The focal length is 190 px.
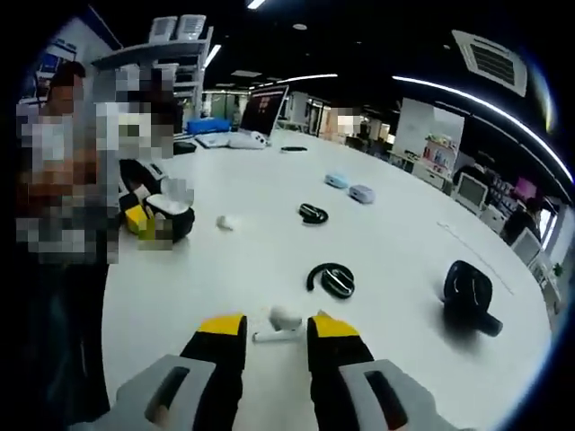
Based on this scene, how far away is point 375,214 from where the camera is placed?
303mm

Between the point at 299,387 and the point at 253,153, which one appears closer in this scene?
the point at 299,387

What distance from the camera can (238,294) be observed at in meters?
0.140

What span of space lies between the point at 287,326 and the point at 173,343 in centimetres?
7.9

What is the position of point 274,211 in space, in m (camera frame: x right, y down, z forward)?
(-0.008, -0.022, 0.259)

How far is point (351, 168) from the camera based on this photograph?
0.578 metres

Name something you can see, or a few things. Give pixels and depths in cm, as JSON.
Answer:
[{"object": "small white blob", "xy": [225, 222], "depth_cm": 20.5}, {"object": "white stemmed earbud", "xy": [279, 323], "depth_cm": 11.9}, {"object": "round white table", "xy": [386, 260], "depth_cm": 19.9}]

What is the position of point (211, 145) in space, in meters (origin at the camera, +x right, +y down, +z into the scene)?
(-0.233, -0.275, 0.569)

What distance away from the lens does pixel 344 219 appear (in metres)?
0.268

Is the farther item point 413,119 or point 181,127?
point 413,119

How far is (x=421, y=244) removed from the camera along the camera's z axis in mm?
241

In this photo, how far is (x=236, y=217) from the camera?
0.232m

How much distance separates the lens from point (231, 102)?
4.766 meters

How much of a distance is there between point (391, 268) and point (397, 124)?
569.0 centimetres

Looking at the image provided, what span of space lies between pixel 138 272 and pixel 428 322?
0.910 ft

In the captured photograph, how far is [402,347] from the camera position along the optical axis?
0.347 ft

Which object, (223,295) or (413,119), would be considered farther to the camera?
(413,119)
